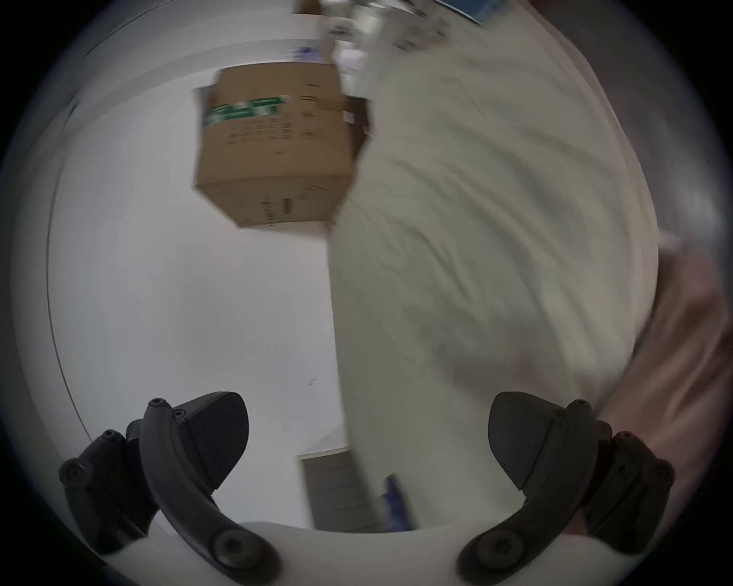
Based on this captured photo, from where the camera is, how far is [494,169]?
0.159 metres

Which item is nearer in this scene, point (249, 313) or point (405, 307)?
point (405, 307)

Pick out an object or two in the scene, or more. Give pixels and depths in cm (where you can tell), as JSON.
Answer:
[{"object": "shirt", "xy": [393, 496]}, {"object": "sheet", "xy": [475, 238], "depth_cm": 21.0}, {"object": "box", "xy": [274, 147], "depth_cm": 50.2}]

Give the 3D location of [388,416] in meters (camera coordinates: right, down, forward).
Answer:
(0.061, 0.339, 0.532)

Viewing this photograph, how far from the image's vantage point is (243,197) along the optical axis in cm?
59.3

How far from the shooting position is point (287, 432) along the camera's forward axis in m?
1.159

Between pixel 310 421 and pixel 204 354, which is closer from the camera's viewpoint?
pixel 204 354

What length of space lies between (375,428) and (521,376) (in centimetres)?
64.0

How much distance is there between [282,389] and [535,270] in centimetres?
132.0

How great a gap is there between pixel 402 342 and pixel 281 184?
572 millimetres

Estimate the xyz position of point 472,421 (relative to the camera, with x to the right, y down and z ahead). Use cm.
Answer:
(14.6, 17.6, 24.1)

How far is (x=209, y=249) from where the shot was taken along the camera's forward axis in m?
0.959

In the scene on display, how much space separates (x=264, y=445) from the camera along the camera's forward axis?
1105 mm

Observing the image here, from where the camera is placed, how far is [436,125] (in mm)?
199

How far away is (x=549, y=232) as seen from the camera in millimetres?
130

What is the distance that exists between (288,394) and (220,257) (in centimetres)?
87.7

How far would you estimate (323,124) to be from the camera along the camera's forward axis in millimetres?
543

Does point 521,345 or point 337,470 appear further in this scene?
point 337,470
